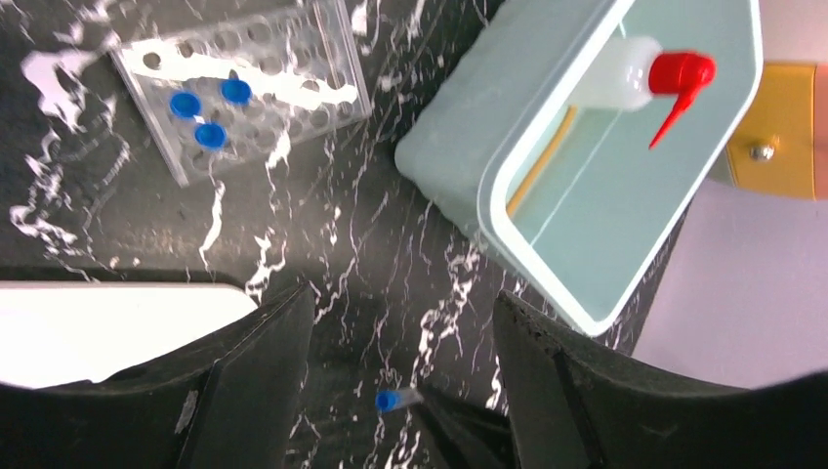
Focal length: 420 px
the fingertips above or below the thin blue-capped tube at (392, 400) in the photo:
above
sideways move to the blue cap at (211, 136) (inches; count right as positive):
-3.5
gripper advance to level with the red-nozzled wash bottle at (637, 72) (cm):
23.1
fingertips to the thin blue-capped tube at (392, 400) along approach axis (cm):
3.3
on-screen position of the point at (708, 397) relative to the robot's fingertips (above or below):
below
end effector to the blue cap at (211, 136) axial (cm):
8.1
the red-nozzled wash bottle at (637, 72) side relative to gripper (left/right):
right
